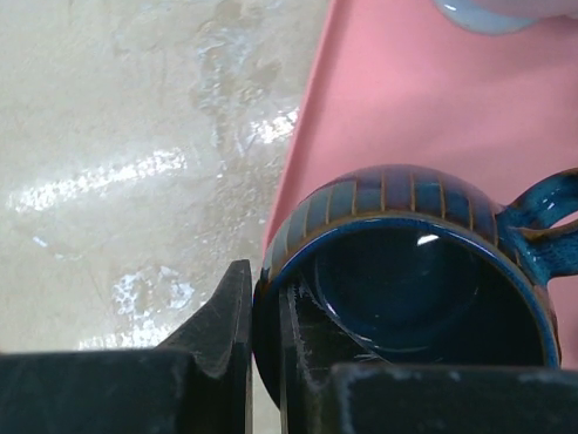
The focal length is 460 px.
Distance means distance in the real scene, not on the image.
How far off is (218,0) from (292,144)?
0.08 m

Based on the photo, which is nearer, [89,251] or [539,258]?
[539,258]

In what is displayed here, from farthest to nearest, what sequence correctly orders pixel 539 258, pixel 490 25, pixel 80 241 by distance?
1. pixel 80 241
2. pixel 490 25
3. pixel 539 258

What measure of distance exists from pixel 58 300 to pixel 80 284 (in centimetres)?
1.8

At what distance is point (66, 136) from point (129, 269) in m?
0.08

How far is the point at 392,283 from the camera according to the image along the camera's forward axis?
160 millimetres

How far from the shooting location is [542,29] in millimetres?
208

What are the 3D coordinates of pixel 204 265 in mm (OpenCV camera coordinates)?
(-45, 26, 246)

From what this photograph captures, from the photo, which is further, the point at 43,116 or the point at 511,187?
the point at 43,116

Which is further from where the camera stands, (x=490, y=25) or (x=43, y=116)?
(x=43, y=116)

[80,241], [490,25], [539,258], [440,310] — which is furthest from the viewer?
[80,241]

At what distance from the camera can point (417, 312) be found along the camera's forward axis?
0.16 meters

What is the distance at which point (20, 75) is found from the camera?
0.803 feet

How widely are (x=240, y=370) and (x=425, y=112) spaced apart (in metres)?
0.18

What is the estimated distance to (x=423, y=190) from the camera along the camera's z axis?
120mm

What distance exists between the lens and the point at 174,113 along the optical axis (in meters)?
0.24

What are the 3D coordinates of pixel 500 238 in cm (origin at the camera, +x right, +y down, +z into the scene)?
(5.1, 0.5, 11.3)

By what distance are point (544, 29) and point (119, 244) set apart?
0.23 m

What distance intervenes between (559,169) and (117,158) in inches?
8.62

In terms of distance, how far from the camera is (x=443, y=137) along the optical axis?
0.721ft

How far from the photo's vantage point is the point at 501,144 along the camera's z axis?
0.22 meters

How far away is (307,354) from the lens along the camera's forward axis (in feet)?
0.25

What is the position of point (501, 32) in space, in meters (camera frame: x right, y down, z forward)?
(0.094, -0.082, 0.207)
